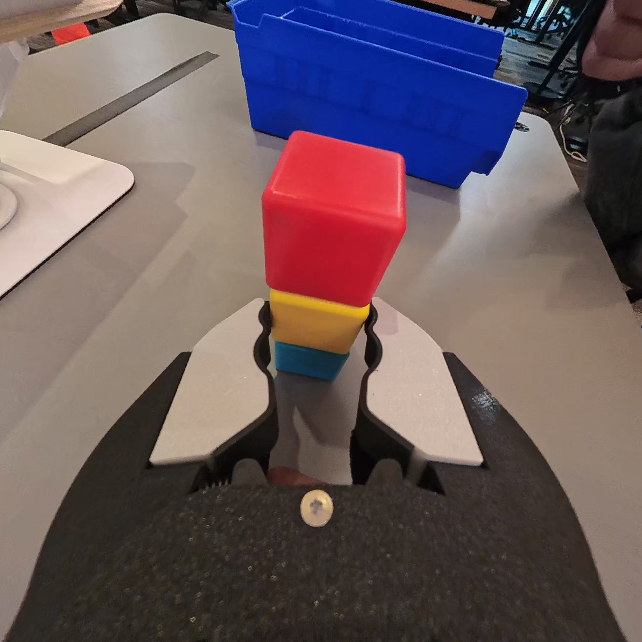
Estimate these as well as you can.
camera range to pixel (375, 576): 0.041 m
closer one (pixel (604, 238), pixel (443, 111)): pixel (443, 111)
depth at pixel (561, 331): 0.230 m
pixel (478, 56) depth from viewpoint: 0.361 m
viewer distance to pixel (13, 429): 0.142 m
camera-to-pixel (471, 198) distance: 0.321 m
straight-line distance pixel (604, 238) to pixel (561, 331): 0.213 m
